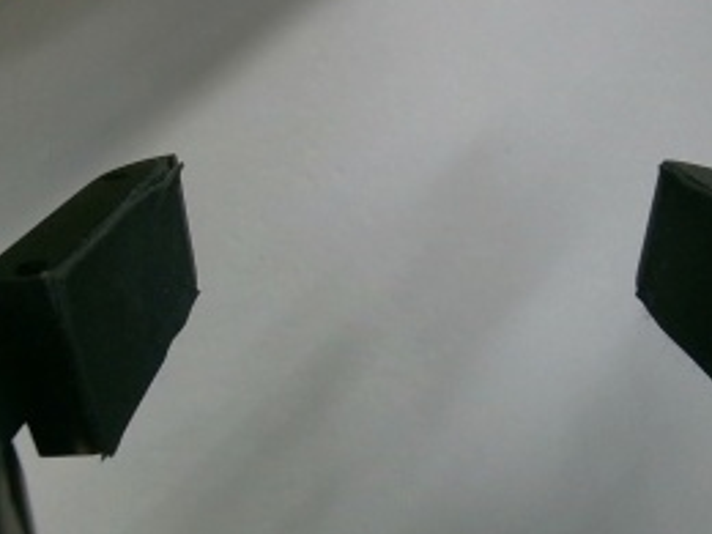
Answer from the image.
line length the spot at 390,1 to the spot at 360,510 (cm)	15.6
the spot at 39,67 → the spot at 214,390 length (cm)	12.3
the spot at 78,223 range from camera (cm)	8.1
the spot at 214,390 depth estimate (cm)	16.3
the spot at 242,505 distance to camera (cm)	15.4
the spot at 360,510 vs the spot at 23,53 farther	spot at 23,53
